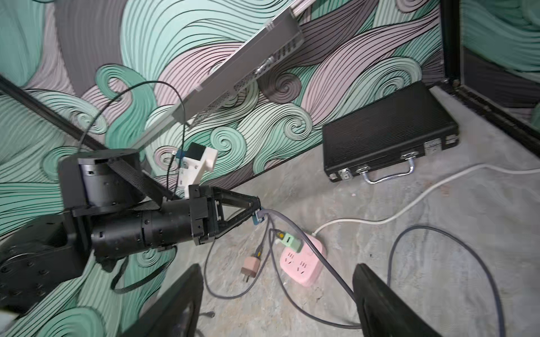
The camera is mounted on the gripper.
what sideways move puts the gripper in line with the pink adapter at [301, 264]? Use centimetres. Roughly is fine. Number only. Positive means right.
+6
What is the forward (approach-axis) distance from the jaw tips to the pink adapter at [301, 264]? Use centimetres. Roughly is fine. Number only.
23
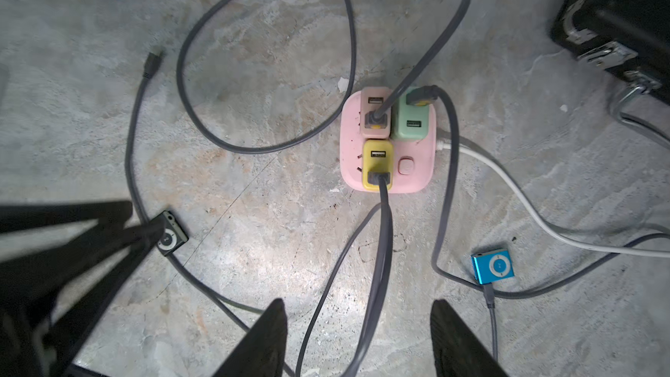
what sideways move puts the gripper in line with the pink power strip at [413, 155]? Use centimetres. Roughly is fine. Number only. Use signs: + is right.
+6
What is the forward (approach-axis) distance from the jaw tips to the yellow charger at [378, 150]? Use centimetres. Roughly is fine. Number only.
14
